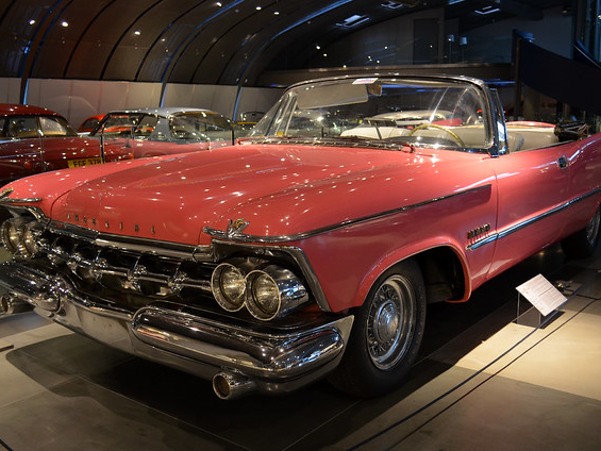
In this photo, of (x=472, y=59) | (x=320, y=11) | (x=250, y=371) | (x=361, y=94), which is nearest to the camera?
(x=250, y=371)

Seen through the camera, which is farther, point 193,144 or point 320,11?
point 320,11

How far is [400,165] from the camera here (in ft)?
9.93

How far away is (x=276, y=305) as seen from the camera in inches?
87.9

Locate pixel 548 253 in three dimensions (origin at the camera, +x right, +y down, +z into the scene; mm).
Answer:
(2216, 252, 5394)

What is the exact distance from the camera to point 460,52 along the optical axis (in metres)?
20.2

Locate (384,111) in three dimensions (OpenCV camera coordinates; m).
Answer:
(0.53, -0.73, 3.85)

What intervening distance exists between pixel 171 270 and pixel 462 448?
1.39m

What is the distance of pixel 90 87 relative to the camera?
20112 millimetres

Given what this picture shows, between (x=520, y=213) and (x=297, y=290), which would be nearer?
(x=297, y=290)

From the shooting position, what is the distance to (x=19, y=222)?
3330mm

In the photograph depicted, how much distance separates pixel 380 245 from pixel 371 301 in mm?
259

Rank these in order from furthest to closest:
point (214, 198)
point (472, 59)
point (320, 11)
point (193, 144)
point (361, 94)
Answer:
point (320, 11), point (472, 59), point (193, 144), point (361, 94), point (214, 198)

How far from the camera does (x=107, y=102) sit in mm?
20918

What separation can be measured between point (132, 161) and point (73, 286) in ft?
3.99

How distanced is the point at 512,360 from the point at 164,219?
1947 mm

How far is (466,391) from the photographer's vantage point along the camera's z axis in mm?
2848

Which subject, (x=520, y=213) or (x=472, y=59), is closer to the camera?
(x=520, y=213)

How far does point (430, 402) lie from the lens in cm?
275

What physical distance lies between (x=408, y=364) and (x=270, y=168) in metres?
1.18

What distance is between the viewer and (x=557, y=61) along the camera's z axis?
1408 centimetres

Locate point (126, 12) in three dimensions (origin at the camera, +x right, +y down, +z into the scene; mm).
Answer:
(-5387, -6591, 18910)

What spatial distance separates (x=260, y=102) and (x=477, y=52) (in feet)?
35.8
